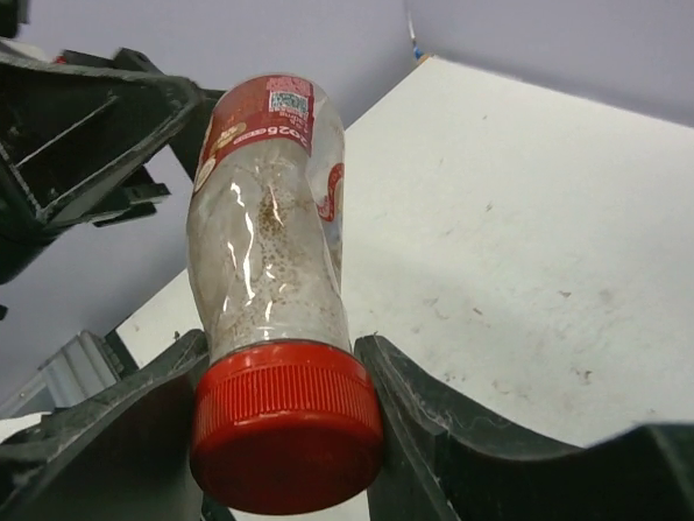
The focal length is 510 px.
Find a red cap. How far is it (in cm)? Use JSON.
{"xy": [287, 422], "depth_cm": 9.1}
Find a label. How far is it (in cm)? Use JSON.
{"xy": [263, 111], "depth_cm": 16.0}
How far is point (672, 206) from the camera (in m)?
0.553
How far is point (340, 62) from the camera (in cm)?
83.2
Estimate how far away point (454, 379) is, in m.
0.533
